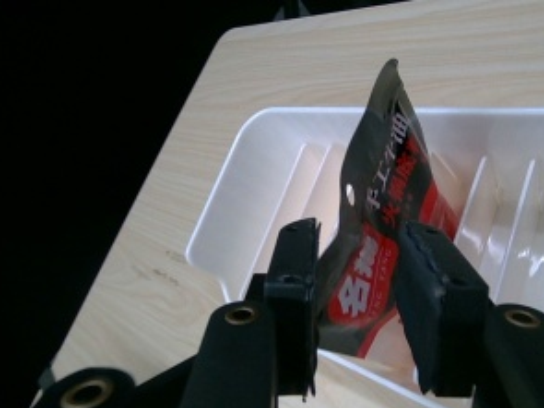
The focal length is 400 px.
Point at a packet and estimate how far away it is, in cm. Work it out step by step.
Location: (391, 196)
Edge pixels: (359, 356), (418, 121)
Span in the image = √((418 - 359)² + (356 - 121)²) = 242 px
Actual span ≈ 10.7 cm
Depth = focal length × actual span / span in the image = 400 × 10.7 / 242 = 17.7 cm
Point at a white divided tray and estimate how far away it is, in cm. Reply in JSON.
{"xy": [530, 163], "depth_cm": 20.9}
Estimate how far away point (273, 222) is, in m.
0.28
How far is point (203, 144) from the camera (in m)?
0.48
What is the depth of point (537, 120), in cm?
18.4
